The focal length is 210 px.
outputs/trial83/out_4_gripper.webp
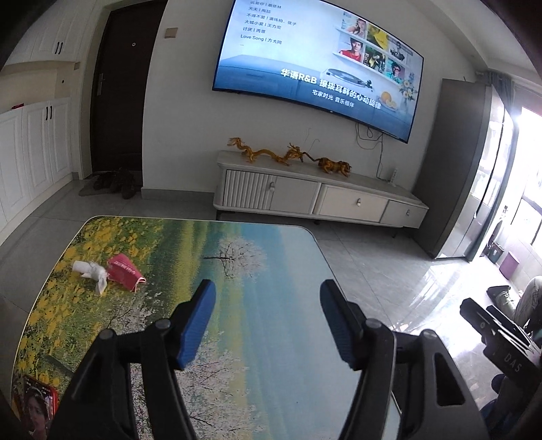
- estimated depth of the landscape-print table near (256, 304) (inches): 12.2
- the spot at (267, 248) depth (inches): 17.1
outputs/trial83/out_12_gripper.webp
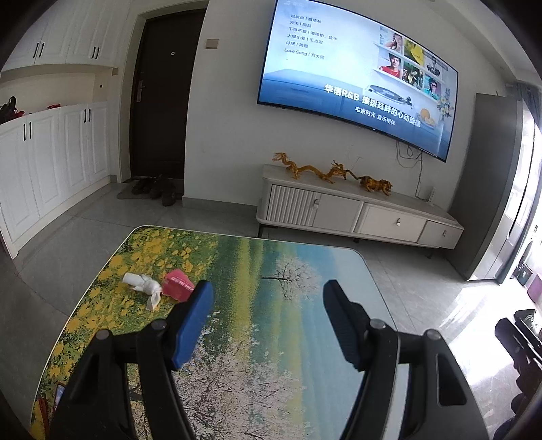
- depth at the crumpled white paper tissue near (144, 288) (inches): 11.2
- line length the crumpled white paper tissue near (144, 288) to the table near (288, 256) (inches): 11.7
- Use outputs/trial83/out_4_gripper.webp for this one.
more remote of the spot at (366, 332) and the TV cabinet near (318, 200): TV cabinet near (318, 200)
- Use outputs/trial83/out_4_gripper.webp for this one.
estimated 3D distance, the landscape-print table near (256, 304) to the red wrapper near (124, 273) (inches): 8.6
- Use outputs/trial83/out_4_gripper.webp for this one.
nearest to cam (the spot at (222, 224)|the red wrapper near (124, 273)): red wrapper near (124, 273)
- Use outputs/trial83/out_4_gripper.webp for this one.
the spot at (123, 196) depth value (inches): 52.7
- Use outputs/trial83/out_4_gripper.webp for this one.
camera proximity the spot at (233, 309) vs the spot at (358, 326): spot at (358, 326)
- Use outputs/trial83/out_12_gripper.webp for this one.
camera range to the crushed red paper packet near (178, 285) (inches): 11.7
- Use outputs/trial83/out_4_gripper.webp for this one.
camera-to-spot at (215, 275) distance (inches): 13.6
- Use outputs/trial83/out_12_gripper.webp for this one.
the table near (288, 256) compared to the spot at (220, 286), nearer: spot at (220, 286)
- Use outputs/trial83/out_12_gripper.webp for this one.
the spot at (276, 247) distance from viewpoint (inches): 18.7
